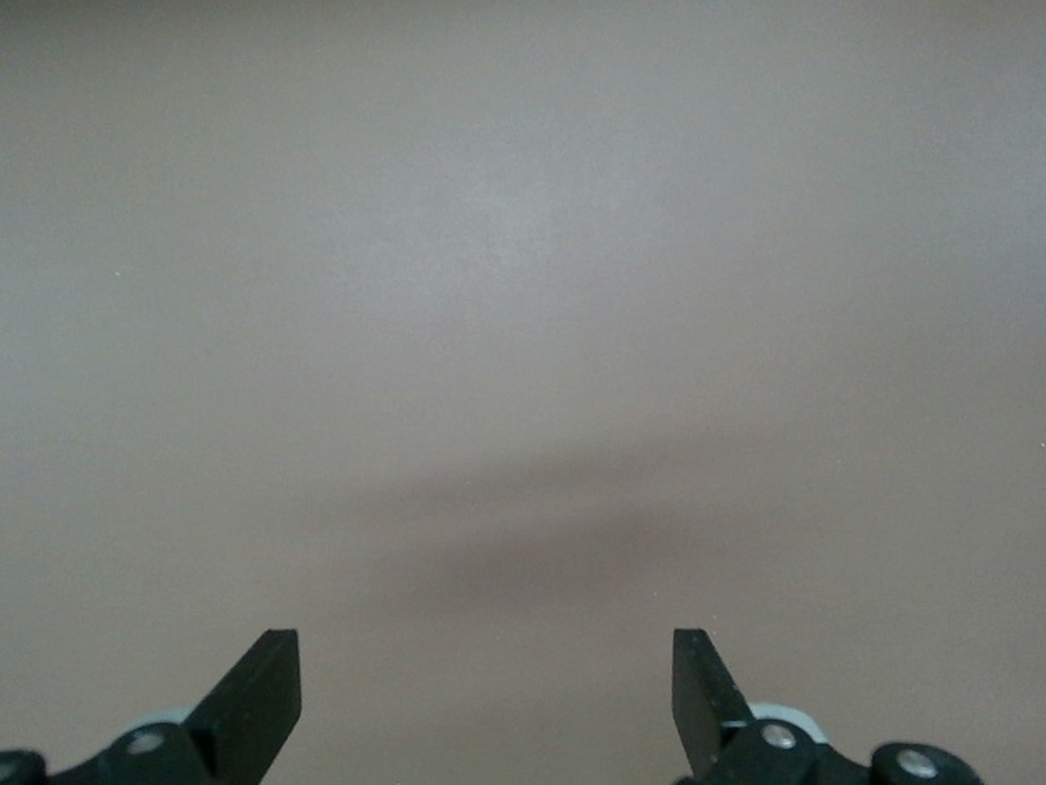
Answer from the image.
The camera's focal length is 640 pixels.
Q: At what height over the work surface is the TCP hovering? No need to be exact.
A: around 404 mm
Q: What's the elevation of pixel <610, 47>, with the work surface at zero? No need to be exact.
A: around 0 mm
